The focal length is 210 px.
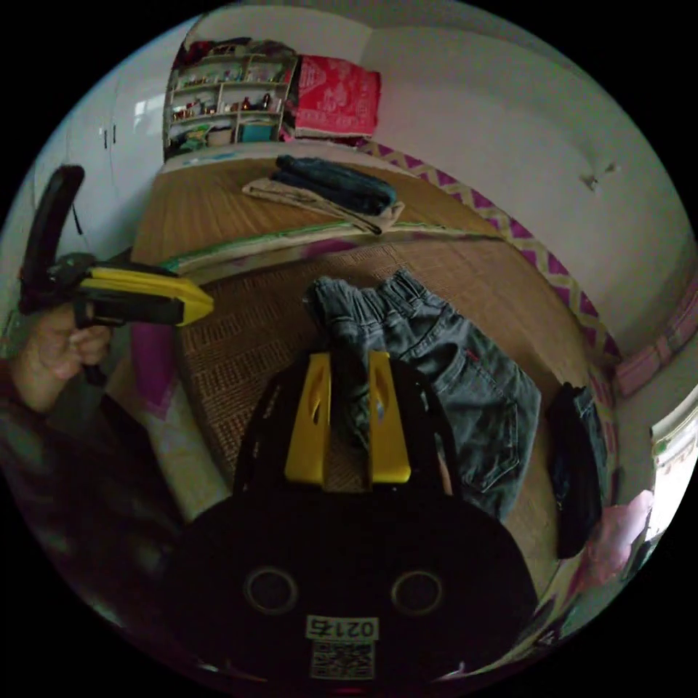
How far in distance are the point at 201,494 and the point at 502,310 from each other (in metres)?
0.847

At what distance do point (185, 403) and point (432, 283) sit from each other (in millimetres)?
581

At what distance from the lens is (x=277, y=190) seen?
1.585 ft

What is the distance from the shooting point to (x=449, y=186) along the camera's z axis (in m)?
1.371

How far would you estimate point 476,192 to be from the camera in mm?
1242

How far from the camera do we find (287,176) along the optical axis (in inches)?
19.30

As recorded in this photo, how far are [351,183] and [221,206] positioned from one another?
0.386m

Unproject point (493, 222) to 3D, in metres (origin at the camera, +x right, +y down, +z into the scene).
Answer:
(1.178, -1.077, 1.277)

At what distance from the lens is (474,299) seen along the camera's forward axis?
0.545m

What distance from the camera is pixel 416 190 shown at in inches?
41.49

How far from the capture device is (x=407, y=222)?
2.232 feet

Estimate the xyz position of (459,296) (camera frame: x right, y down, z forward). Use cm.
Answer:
(30.4, -16.0, 52.6)

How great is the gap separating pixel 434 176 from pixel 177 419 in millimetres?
2316

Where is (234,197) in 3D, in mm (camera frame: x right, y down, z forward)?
(-368, -491, 484)

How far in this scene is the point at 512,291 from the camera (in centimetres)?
68.7

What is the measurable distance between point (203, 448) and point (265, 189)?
0.678m

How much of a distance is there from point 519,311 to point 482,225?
91.5 cm

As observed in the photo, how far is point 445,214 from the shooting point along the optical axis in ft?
3.031
